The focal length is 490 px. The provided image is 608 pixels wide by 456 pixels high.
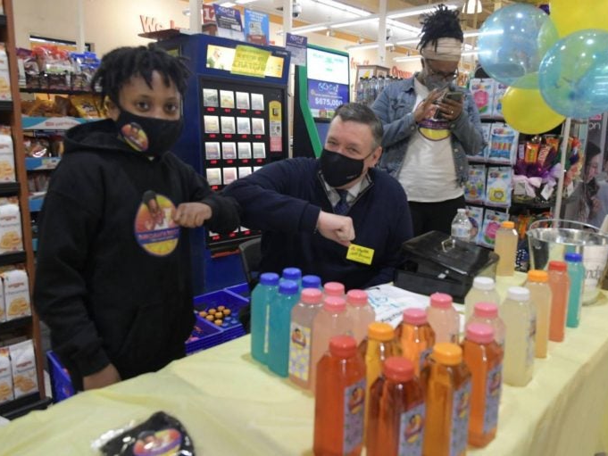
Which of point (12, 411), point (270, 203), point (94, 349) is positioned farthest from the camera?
point (12, 411)

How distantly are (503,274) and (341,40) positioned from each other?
14.2 metres

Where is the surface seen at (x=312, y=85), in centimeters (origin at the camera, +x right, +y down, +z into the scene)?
(8, -129, 441)

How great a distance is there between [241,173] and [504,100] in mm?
2012

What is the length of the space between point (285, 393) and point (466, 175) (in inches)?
91.1

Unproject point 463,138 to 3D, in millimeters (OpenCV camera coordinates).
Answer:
(998, -557, 3019)

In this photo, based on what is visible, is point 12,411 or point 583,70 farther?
point 12,411

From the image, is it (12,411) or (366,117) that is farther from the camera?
(12,411)

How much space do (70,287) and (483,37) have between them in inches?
103

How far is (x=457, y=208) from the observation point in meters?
3.16

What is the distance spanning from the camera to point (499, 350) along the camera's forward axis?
3.18 ft

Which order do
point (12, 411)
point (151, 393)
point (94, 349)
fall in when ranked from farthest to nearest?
point (12, 411) > point (94, 349) > point (151, 393)

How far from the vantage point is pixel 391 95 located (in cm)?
321

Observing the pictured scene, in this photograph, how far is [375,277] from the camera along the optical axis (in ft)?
6.98

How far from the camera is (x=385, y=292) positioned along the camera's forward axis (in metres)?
1.81

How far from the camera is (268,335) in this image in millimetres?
1279

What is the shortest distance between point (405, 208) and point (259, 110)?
212 cm

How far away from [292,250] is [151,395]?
1045 mm

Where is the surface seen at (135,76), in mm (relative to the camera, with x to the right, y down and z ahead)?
(-526, -474, 1539)

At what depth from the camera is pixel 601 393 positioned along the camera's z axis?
1.59m

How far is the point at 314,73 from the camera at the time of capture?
14.6 feet

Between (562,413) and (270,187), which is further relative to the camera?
(270,187)

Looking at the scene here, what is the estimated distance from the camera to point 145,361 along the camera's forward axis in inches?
66.2
